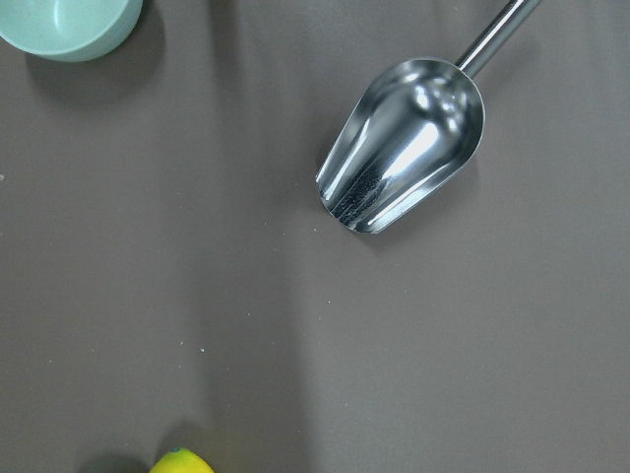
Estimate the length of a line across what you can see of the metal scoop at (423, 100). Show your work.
True size ≈ 9.2 cm
Endpoints: (382, 72), (481, 139)
Size in the image = √((481 − 382)² + (139 − 72)²) = 120 px
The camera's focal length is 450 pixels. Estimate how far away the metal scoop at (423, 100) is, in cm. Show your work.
Distance = focal length × true size / size in the image = 450 × 9.2 / 120 = 34.5 cm
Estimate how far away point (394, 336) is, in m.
0.379
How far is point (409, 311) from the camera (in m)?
0.379
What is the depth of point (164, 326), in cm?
39.8
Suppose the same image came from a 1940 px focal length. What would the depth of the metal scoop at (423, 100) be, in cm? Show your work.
Distance = focal length × true size / size in the image = 1940 × 9.2 / 120 = 148.7 cm
